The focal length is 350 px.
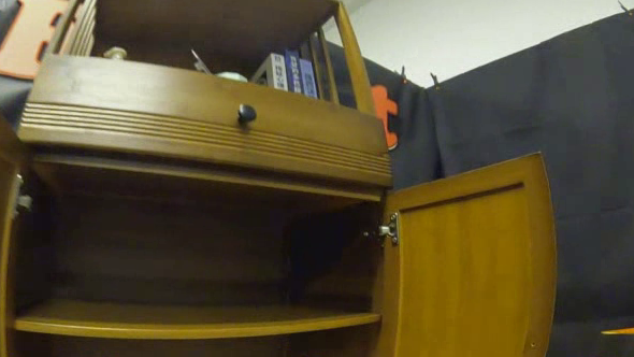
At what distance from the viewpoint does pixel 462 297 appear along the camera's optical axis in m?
0.40

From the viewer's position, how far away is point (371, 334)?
20.44 inches

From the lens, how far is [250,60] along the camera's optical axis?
0.90m

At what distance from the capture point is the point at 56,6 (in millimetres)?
622

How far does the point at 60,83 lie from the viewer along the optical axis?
0.31 metres

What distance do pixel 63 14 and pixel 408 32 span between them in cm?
159.5

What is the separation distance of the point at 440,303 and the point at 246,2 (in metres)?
0.77

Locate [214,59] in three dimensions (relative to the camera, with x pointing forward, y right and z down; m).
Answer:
(0.860, -0.257, -0.374)

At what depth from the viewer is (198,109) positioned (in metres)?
0.41

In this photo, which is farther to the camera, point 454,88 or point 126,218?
point 454,88

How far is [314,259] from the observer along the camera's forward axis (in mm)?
694

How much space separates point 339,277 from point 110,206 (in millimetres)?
482

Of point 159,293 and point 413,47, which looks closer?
point 159,293

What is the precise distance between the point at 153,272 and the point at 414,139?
1.03m

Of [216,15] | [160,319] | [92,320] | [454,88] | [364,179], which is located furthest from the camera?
[454,88]

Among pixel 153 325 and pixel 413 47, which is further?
pixel 413 47

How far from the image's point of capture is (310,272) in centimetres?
69.6

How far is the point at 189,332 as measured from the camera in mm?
331

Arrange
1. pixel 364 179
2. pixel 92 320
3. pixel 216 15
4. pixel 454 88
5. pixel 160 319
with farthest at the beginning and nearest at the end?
pixel 454 88 > pixel 216 15 > pixel 364 179 > pixel 160 319 > pixel 92 320

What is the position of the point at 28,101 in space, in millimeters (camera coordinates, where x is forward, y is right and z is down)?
(280, -315, -113)

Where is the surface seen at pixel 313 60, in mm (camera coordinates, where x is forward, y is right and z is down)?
(826, 8, -333)

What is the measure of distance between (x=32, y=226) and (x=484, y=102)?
1.39 metres

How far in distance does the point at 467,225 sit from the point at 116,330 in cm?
44.8
